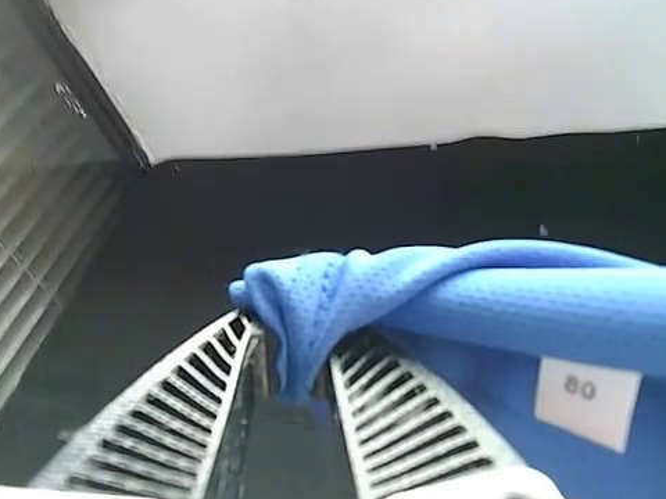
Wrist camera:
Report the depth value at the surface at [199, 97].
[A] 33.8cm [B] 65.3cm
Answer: B
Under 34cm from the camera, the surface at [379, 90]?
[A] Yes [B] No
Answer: B
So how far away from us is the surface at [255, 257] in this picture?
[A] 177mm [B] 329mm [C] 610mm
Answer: C
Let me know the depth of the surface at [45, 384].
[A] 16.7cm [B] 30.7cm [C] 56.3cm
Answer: C
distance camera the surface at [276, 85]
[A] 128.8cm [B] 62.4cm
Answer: B
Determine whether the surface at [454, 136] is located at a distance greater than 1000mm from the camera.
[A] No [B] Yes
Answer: A
